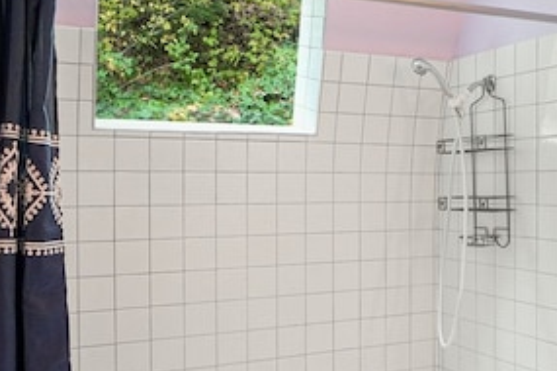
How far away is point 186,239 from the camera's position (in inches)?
101

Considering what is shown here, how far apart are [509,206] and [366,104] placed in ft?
2.35

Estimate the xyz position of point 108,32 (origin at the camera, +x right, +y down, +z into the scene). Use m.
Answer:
(-0.59, -0.54, 2.55)

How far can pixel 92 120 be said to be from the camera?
245cm

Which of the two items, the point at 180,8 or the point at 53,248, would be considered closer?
the point at 53,248

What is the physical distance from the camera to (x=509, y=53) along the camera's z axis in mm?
2486

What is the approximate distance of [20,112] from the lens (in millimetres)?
1554

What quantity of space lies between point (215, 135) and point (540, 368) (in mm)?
1435

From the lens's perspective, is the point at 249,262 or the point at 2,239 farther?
the point at 249,262

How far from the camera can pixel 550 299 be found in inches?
89.0

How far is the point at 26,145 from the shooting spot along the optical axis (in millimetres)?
1560

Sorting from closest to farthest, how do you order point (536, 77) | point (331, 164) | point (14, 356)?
point (14, 356) → point (536, 77) → point (331, 164)

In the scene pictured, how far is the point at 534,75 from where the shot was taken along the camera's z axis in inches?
92.6

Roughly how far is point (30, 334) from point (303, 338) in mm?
1395

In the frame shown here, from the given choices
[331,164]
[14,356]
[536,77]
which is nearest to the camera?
[14,356]

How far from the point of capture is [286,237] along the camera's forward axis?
2.71m

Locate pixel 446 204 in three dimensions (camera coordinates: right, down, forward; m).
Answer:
(0.71, 0.08, 2.85)

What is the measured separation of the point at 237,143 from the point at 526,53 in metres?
1.11

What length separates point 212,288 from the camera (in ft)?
8.55

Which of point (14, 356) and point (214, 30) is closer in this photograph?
point (14, 356)

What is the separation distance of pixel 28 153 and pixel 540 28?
5.59 feet

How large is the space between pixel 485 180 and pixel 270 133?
853 mm

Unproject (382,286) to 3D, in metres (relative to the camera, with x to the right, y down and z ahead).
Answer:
(0.44, 0.42, 2.85)
